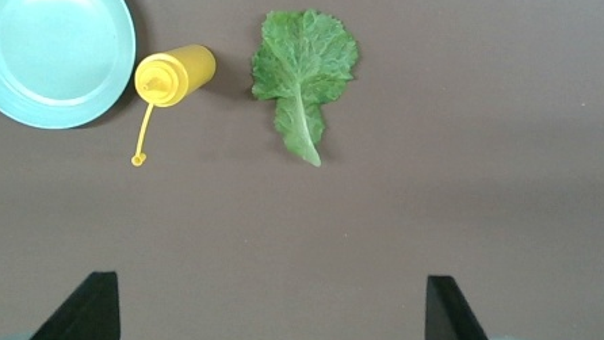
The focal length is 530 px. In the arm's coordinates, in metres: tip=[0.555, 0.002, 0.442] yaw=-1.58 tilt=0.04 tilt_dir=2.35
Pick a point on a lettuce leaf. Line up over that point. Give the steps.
Lettuce leaf: pixel (305, 71)
Where the gripper would land: (310, 94)
Error right in the picture ~ -0.005 m
Error up in the picture ~ 0.027 m
Picture right, in the arm's axes = (cos(yaw), sin(yaw)) = (cos(-1.58), sin(-1.58)) = (-0.009, -1.000)
Picture up, in the arm's axes = (-sin(yaw), cos(yaw)) = (1.000, -0.009)
Move = error right * picture right + error up * picture up = -0.005 * (-0.009, -1.000) + 0.027 * (1.000, -0.009) = (0.027, 0.005) m
Goal = tip + move = (0.555, 0.002) + (0.027, 0.005) = (0.582, 0.007) m
Distance to move = sqrt(0.027**2 + 0.005**2) = 0.027 m
Lined up already (within 0.02 m)? 0.027 >= 0.02, so no
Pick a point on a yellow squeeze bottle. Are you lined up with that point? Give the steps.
Yellow squeeze bottle: pixel (176, 73)
Where the gripper would land: (310, 94)
Error right in the picture ~ -0.112 m
Error up in the picture ~ 0.037 m
Picture right, in the arm's axes = (cos(yaw), sin(yaw)) = (cos(-1.58), sin(-1.58)) = (-0.009, -1.000)
Picture up, in the arm's axes = (-sin(yaw), cos(yaw)) = (1.000, -0.009)
Move = error right * picture right + error up * picture up = -0.112 * (-0.009, -1.000) + 0.037 * (1.000, -0.009) = (0.038, 0.112) m
Goal = tip + move = (0.555, 0.002) + (0.038, 0.112) = (0.593, 0.114) m
Distance to move = sqrt(0.038**2 + 0.112**2) = 0.118 m
Lined up (within 0.02 m)? 0.118 >= 0.02, so no
